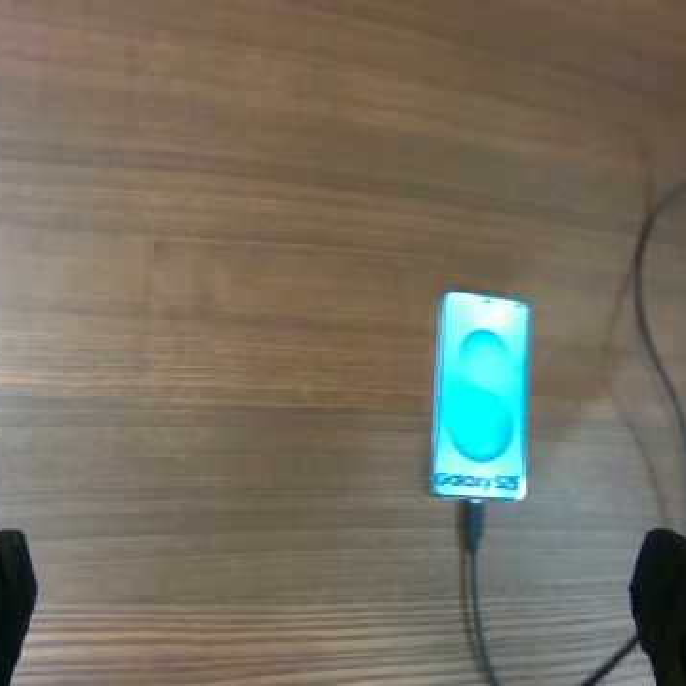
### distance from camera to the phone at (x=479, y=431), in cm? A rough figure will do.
43 cm

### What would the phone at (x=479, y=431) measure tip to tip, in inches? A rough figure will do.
6 in

